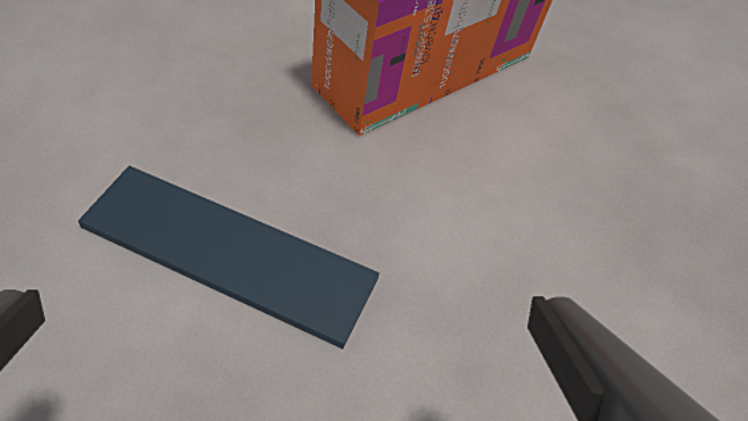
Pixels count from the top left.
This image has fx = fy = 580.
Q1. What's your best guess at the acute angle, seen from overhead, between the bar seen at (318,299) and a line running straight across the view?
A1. about 23 deg

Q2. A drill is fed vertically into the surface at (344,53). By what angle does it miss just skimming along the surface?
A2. about 0 deg

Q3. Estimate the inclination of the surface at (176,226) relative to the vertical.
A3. about 90 deg

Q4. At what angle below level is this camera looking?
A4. about 51 deg

